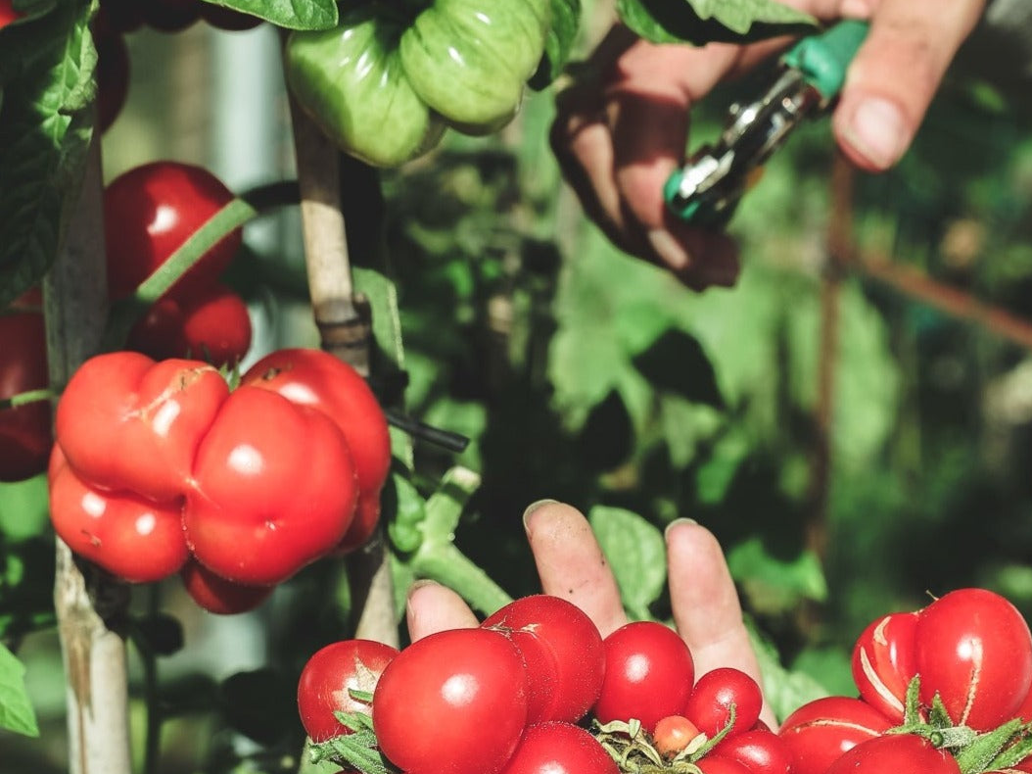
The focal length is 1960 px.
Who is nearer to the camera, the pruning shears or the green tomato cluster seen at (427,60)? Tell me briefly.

The green tomato cluster, by the look of it.

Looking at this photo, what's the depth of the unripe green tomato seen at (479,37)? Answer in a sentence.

It's 40.4 centimeters away.

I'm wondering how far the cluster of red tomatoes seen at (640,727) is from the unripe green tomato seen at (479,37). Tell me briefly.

Around 14.9 centimeters, point to point.

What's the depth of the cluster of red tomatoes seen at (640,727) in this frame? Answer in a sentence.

It's roughly 42.1 centimeters from the lens.

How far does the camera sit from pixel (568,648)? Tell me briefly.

40.9 centimeters, roughly.

